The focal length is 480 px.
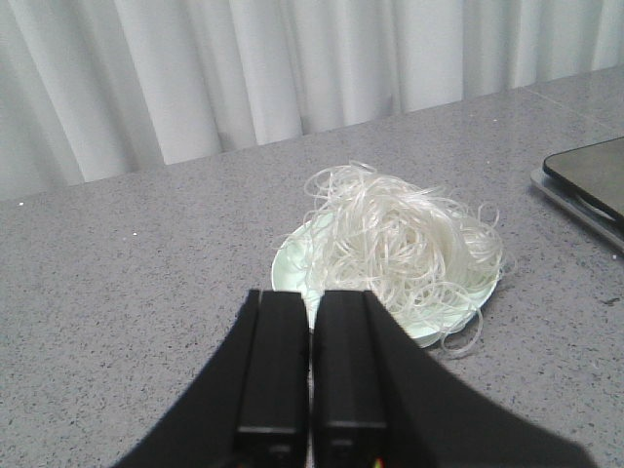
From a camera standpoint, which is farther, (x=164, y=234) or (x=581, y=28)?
(x=581, y=28)

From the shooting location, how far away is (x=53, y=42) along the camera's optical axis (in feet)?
1.932

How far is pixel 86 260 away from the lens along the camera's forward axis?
0.503 m

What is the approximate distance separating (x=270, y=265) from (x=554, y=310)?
0.771 feet

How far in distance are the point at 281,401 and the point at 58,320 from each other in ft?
1.368

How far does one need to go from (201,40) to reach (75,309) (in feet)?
1.287

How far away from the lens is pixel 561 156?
45.5 cm

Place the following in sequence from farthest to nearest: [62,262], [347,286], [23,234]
[23,234] → [62,262] → [347,286]

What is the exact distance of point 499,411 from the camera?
0.069m

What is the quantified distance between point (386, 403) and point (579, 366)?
0.282 m

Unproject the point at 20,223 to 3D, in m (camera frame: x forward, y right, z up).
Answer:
(0.600, -0.363, -0.014)

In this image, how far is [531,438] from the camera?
6.3cm

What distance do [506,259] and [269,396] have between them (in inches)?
14.28

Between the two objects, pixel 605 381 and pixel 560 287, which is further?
pixel 560 287

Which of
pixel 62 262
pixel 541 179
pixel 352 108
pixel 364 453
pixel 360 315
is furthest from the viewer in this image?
pixel 352 108

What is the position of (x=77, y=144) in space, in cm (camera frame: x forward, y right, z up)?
(65.2, -31.9, 9.1)

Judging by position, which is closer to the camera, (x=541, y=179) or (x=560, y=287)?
(x=560, y=287)

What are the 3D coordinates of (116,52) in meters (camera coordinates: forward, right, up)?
(0.637, -0.259, 0.212)

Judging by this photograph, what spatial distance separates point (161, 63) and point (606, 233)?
53.9cm

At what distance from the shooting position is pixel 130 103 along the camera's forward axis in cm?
67.2

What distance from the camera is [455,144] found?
0.597m

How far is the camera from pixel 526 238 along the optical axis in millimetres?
419

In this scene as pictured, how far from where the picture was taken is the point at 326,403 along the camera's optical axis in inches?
3.14
